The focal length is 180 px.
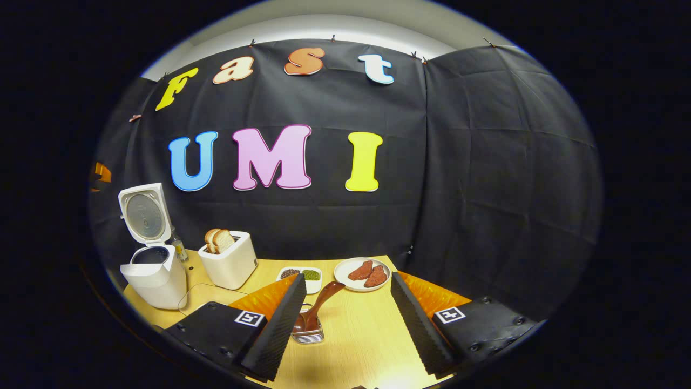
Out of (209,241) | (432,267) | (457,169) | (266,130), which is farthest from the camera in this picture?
(432,267)

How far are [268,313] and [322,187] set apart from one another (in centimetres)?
68.1

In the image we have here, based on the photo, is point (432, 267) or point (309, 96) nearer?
point (309, 96)

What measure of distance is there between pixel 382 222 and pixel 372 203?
0.414 feet

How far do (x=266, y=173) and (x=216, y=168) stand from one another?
0.252 m

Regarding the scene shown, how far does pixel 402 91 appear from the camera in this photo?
2.448 ft

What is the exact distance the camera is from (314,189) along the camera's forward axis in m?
0.732

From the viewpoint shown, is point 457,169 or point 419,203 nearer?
point 457,169

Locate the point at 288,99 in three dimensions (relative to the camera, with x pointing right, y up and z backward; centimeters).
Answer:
(-25.8, 49.4, -61.6)

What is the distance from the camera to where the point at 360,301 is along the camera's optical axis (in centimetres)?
42.6

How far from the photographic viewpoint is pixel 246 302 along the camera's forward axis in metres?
0.079

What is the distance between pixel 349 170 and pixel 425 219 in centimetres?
51.6

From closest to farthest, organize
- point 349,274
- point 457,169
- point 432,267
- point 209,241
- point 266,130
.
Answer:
point 209,241, point 349,274, point 266,130, point 457,169, point 432,267

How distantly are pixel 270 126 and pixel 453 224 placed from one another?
979mm

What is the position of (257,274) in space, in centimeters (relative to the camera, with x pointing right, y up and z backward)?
(-33.9, -32.6, -53.7)

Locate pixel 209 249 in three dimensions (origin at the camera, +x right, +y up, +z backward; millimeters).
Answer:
(-446, -186, -404)

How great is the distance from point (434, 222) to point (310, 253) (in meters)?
0.659

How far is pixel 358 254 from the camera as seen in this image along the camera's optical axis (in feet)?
2.818

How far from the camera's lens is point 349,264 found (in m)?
0.620

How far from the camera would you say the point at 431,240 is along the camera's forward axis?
0.843 meters

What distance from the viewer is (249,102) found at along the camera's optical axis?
1.857 feet

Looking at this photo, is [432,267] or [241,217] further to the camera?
[432,267]

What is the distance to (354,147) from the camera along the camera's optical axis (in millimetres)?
740
